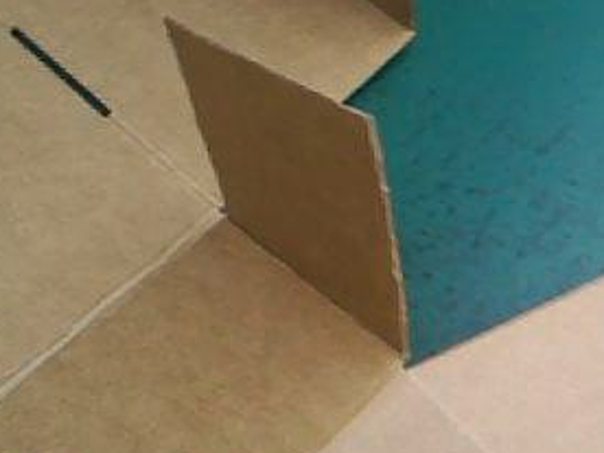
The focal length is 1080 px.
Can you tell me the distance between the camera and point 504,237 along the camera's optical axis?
37.1 cm

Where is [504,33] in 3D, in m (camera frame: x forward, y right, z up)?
(0.415, 0.078, 0.075)

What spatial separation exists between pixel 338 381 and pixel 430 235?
2.48 inches

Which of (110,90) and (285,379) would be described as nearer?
(285,379)

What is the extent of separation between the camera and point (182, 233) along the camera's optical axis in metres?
0.385

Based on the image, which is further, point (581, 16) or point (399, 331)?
point (581, 16)

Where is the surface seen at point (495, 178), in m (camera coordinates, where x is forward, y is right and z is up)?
(0.384, 0.069, 0.017)

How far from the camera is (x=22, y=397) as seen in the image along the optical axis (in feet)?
1.183

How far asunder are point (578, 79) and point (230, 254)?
5.74 inches

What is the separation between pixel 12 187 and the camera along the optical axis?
402 mm

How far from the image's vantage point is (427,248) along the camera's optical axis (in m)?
0.372

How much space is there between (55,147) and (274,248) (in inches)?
3.69

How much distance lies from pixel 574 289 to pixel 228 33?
0.552 feet

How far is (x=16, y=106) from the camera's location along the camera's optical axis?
420 mm

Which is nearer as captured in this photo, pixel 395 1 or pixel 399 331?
pixel 399 331

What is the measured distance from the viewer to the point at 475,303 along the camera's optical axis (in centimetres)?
36.0

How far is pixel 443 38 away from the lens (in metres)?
0.417

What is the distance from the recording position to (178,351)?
0.362 meters

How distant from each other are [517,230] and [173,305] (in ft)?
0.394

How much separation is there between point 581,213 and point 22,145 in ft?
0.665

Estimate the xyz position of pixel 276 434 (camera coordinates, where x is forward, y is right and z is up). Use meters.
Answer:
(0.344, -0.008, -0.066)
